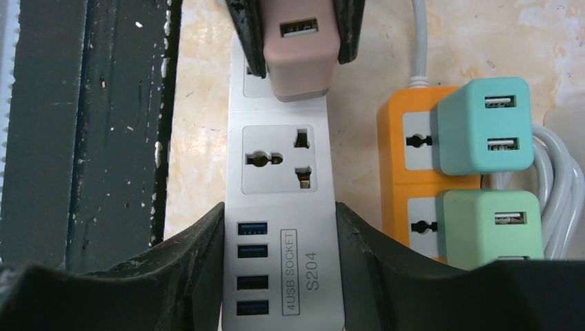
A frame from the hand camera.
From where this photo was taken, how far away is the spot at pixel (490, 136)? 4.8 in
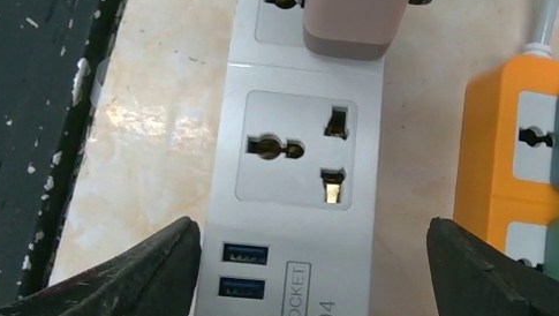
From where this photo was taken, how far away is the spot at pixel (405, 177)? 8.0 in
